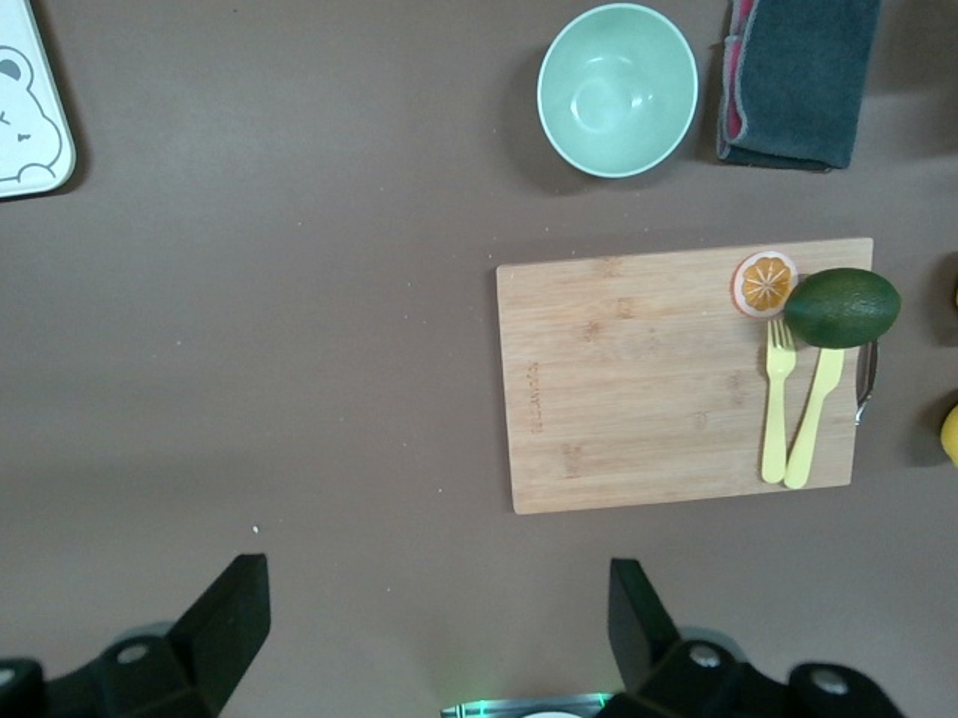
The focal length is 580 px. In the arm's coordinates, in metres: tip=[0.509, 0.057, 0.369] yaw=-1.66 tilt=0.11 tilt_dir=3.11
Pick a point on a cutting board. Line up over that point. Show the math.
Cutting board: pixel (633, 362)
Where the gripper would land: (463, 333)
Gap right in the image ≈ 0.153 m
Gap up in the image ≈ -0.027 m
Image right, in the arm's axes = (cos(yaw), sin(yaw)) = (cos(-1.66), sin(-1.66)) = (-0.089, -0.996)
Image up, in the arm's axes = (-sin(yaw), cos(yaw)) = (0.996, -0.089)
Move = gap right * image right + gap up * image up = 0.153 * (-0.089, -0.996) + (-0.027) * (0.996, -0.089) = (-0.041, -0.150) m
New position = tip + move = (0.509, 0.057) + (-0.041, -0.150) = (0.468, -0.093) m
Distance to move = sqrt((-0.041)^2 + (-0.150)^2) = 0.156 m
Already lined up (within 0.02 m)? 0.156 >= 0.02, so no
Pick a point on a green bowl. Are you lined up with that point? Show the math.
Green bowl: pixel (617, 75)
Where the gripper would land: (463, 333)
Gap right in the image ≈ 0.128 m
Gap up in the image ≈ 0.210 m
Image right, in the arm's axes = (cos(yaw), sin(yaw)) = (cos(-1.66), sin(-1.66)) = (-0.089, -0.996)
Image up, in the arm's axes = (-sin(yaw), cos(yaw)) = (0.996, -0.089)
Move = gap right * image right + gap up * image up = 0.128 * (-0.089, -0.996) + 0.210 * (0.996, -0.089) = (0.198, -0.146) m
New position = tip + move = (0.509, 0.057) + (0.198, -0.146) = (0.707, -0.089) m
Distance to move = sqrt(0.198^2 + (-0.146)^2) = 0.246 m
Lined up (within 0.02 m)? 0.246 >= 0.02, so no
